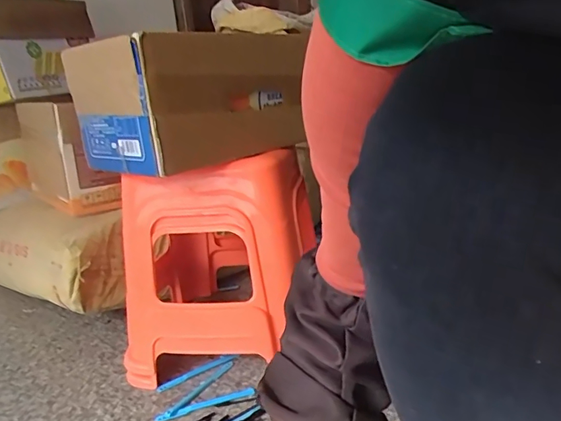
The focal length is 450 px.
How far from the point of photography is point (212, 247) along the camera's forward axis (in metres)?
0.943

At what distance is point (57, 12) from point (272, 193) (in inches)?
30.56

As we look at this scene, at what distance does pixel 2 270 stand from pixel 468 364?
987 millimetres

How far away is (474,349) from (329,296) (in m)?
0.199

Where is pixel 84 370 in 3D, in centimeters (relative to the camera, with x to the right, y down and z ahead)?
(-33.3, 27.1, 76.4)

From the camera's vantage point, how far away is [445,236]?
0.147 metres

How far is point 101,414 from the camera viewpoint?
0.658 m

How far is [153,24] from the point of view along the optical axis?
150.8cm

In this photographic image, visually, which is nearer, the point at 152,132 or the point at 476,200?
the point at 476,200

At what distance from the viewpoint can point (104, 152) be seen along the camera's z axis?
61.2 cm

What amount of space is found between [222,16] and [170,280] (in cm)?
60.0

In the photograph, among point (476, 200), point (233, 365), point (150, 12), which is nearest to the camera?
point (476, 200)

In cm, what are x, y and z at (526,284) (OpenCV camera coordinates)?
(7.8, 2.3, 14.4)

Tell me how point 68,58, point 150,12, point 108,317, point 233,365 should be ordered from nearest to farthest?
point 68,58 < point 233,365 < point 108,317 < point 150,12

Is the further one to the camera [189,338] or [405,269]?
[189,338]

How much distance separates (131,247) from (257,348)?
9.29 inches

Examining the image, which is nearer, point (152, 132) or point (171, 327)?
point (152, 132)

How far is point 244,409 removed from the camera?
0.640 metres

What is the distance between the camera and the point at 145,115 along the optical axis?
527mm

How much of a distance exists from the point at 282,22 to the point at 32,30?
1.707ft

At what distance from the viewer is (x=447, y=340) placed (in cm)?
16.9

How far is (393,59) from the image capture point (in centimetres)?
18.7

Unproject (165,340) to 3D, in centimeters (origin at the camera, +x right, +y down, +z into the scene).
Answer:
(-17.2, 19.5, 67.4)
